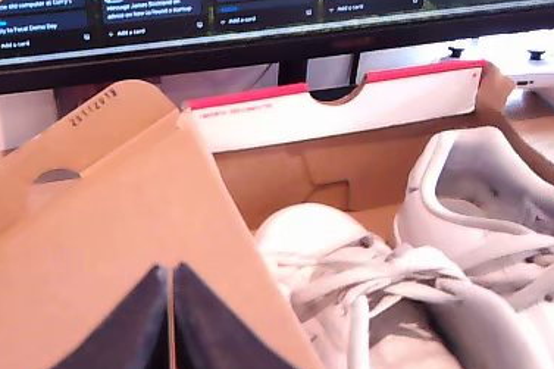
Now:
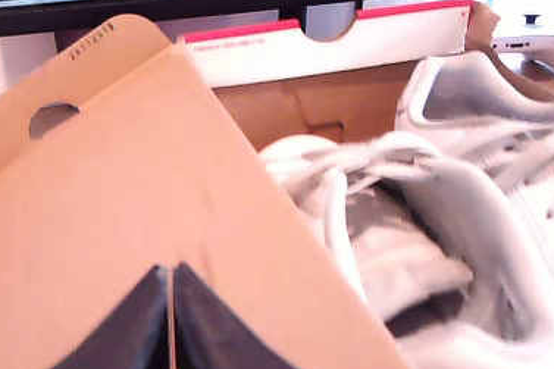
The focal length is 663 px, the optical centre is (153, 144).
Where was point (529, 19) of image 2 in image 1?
[534, 56]
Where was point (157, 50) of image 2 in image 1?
[161, 116]
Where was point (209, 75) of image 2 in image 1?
[213, 140]
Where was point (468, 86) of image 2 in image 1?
[480, 160]
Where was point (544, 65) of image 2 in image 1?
[546, 99]
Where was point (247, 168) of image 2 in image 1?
[267, 301]
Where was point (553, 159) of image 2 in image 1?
out of view
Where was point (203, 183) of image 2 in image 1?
hidden
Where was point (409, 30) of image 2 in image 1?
[419, 91]
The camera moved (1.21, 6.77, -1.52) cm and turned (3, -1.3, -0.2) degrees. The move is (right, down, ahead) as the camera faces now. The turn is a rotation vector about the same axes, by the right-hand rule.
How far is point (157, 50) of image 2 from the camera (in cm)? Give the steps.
Same point in image 1: (161, 116)
Lens distortion: small
Corrected for the turn = (161, 116) rotated by (-3, 1.3, 0.2) degrees = (176, 151)
Disparity in y = 151 - 50 = 101 px
Pixels from centre = 151 - 144 = 7 px
Depth = (focal length * move down - pixels from centre * move ahead) / disparity = (663 * 6.77 - 7 * (-1.52)) / 101 = (4488.51 - (-10.64)) / 101 = 4499.15 / 101 = 44.5 cm
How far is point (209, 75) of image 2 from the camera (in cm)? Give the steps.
Same point in image 1: (213, 140)
Lens distortion: small
Corrected for the turn = (213, 140) rotated by (-3, 1.3, 0.2) degrees = (228, 175)
Disparity in y = 175 - 75 = 100 px
Pixels from centre = 175 - 144 = 31 px
Depth = (focal length * move down - pixels from centre * move ahead) / disparity = (663 * 6.77 - 31 * (-1.52)) / 100 = (4488.51 - (-47.12)) / 100 = 4535.63 / 100 = 45.4 cm
